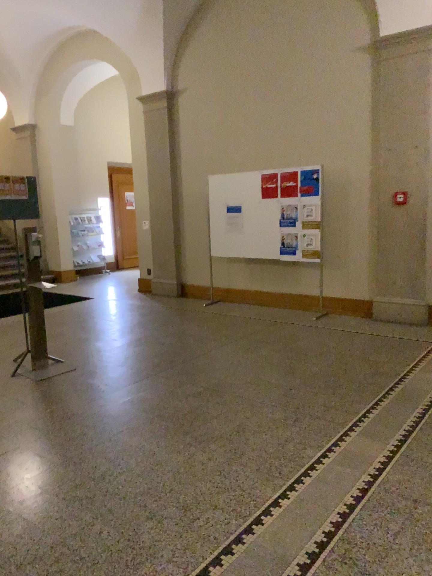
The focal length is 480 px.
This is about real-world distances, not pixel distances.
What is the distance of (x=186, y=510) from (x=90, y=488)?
0.56 metres

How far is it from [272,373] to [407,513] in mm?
1962

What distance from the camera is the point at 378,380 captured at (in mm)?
3865

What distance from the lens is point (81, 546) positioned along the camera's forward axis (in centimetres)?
210

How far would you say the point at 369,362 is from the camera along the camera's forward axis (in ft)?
14.0

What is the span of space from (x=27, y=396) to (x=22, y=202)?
182cm

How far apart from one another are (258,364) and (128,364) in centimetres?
123

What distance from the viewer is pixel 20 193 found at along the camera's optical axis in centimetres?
450

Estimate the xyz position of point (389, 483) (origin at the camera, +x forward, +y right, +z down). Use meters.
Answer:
(2.47, 0.90, 1.04)

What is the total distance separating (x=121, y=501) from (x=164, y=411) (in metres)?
1.08

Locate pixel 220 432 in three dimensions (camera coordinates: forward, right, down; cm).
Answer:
(313, 4, 98)

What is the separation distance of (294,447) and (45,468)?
1462 mm

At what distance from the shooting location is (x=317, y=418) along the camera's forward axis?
3.26 meters

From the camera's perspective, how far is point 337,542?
2.07 metres

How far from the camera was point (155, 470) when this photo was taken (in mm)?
2686

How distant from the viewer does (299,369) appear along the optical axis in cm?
422

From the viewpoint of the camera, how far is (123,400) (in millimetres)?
3682

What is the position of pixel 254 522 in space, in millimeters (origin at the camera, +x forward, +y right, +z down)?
(2223, 182, 1117)
